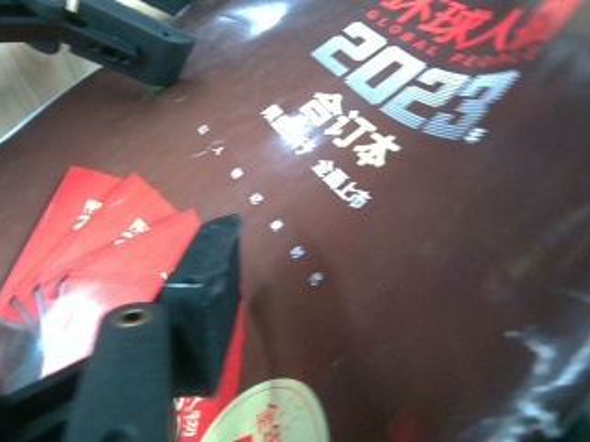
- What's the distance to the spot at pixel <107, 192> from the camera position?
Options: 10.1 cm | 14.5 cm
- 14.5 cm
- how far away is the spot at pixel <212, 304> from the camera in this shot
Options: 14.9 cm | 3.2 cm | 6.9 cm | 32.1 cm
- 6.9 cm
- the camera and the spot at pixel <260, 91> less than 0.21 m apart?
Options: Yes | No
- Yes
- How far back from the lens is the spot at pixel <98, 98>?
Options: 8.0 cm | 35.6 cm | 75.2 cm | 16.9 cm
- 16.9 cm
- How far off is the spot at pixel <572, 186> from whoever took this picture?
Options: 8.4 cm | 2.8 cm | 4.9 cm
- 8.4 cm
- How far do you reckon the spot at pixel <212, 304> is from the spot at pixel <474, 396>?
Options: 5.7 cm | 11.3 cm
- 5.7 cm
